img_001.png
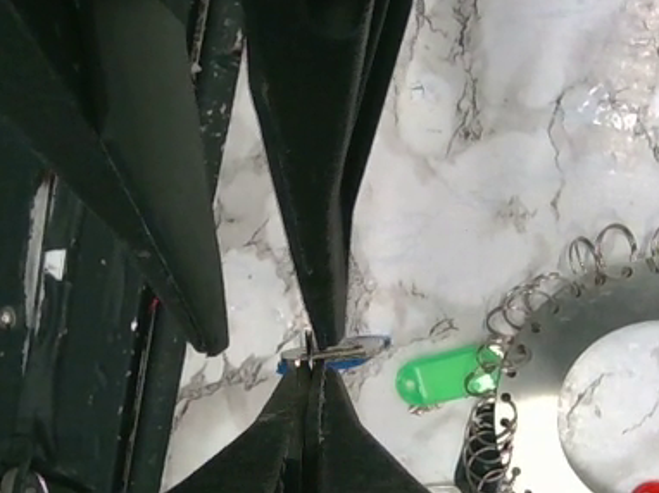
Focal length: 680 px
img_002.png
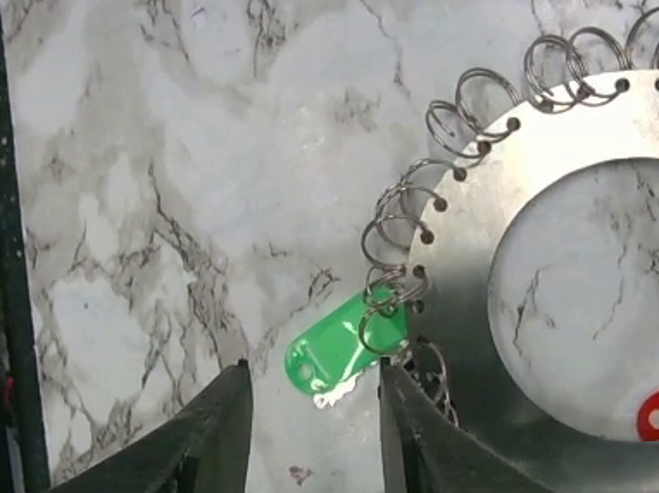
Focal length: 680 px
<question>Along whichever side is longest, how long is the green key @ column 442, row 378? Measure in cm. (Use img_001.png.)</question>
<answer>My estimate is 5.0 cm.</answer>
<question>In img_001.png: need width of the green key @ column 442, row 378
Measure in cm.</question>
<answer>Around 2.4 cm across.</answer>
